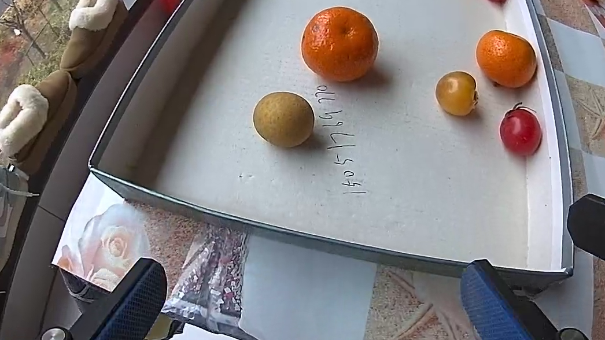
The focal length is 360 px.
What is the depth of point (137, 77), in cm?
15.3
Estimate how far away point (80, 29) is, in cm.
65.8
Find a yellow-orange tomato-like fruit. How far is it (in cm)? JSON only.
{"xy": [456, 93], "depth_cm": 16.8}
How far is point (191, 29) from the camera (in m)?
0.192
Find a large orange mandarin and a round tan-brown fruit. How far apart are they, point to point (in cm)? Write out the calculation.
Large orange mandarin: at (339, 44), depth ≈ 16.3 cm
Round tan-brown fruit: at (284, 119), depth ≈ 15.3 cm
Gap across the image ≈ 4.5 cm
Depth gap = 16.3 - 15.3 = 1.0 cm
Straight-line distance = sqrt(gap across the image^2 + depth gap^2) = sqrt(4.5^2 + 1.0^2) = 4.6 cm
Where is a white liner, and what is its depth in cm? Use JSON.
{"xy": [257, 0], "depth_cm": 22.4}
